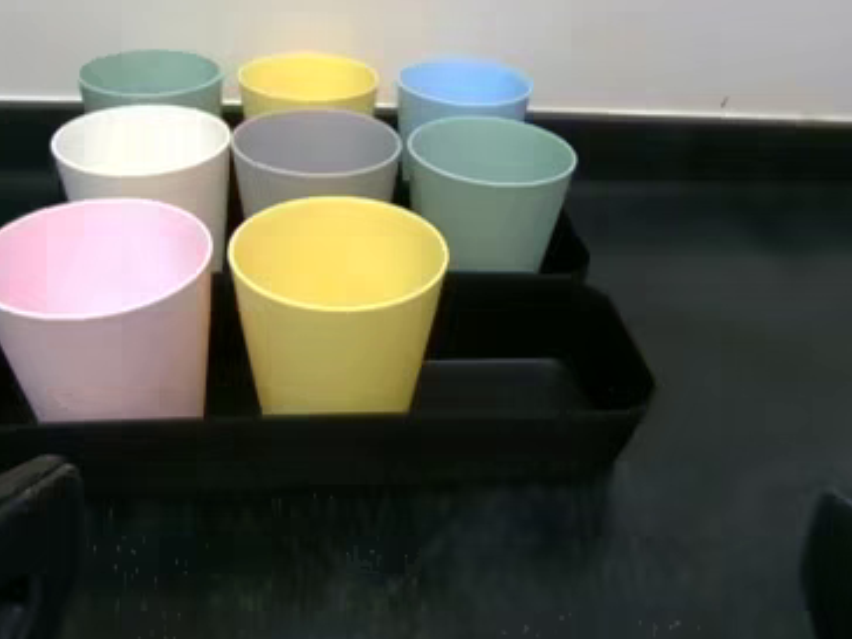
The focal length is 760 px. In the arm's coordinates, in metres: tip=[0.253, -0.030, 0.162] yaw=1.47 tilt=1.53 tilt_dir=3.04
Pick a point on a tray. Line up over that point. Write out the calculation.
Tray: at (352, 450)
Where the gripper would land: below the picture
Offset right in the picture ≈ -0.021 m
Offset up in the picture ≈ 0.137 m
Picture right, in the arm's axes = (cos(yaw), sin(yaw)) = (cos(1.47), sin(1.47)) = (0.101, 0.995)
Picture up, in the arm's axes = (-sin(yaw), cos(yaw)) = (-0.995, 0.101)
Move = offset right · picture right + offset up · picture up = -0.021 · (0.101, 0.995) + 0.137 · (-0.995, 0.101) = (-0.138, -0.007) m
New position = tip + move = (0.253, -0.030) + (-0.138, -0.007) = (0.115, -0.037) m
Length of the move = √((-0.138)² + (-0.007)²) = 0.138 m
Lined up before the move (within 0.02 m)? 0.138 ≥ 0.02, so no
